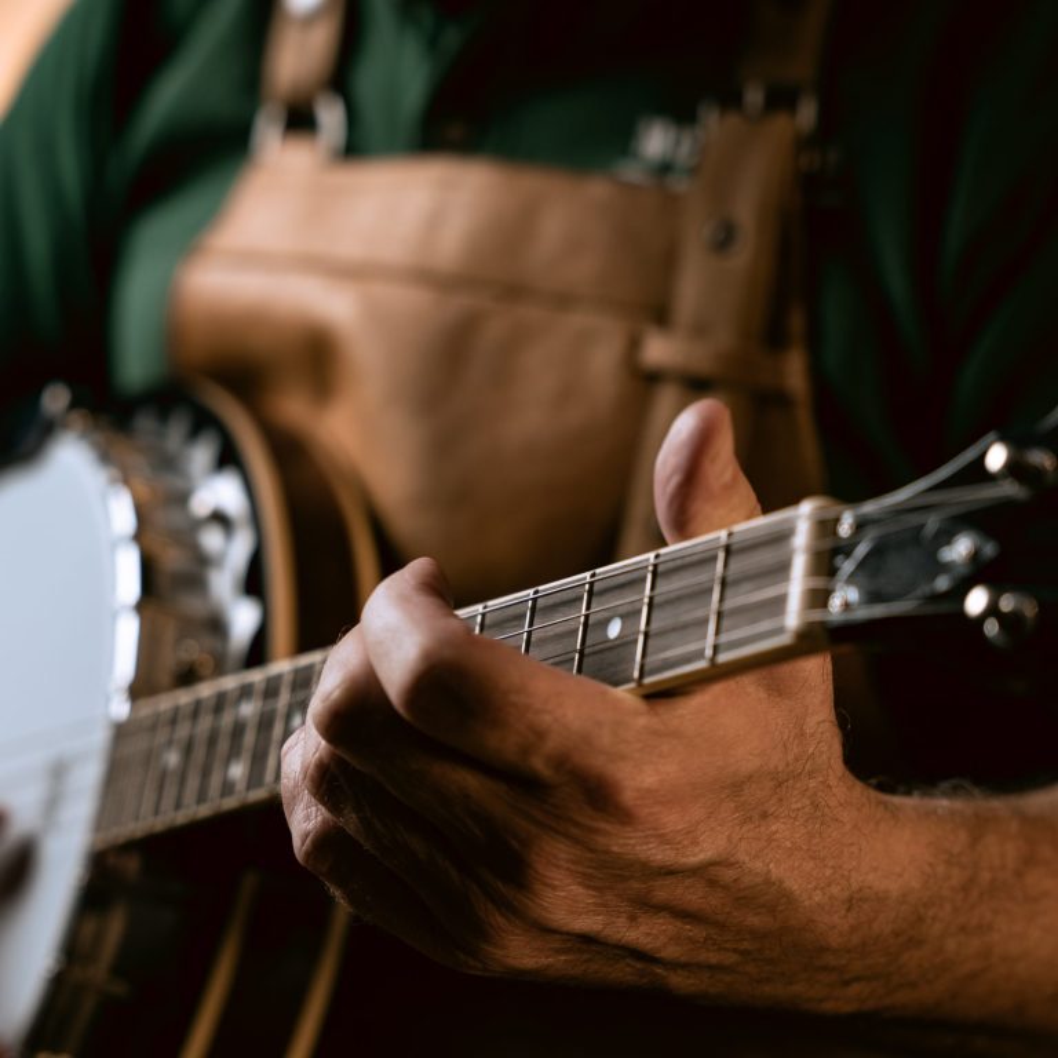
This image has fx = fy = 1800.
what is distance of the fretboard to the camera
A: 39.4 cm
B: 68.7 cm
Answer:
B
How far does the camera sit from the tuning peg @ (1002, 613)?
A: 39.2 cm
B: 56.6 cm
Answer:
B
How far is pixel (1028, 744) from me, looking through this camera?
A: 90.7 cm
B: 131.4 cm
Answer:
A
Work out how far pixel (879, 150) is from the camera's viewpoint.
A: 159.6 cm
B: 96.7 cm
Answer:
B
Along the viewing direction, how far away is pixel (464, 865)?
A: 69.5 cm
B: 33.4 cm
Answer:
A
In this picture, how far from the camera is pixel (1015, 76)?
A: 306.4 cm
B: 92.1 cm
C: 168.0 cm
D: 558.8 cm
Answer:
B
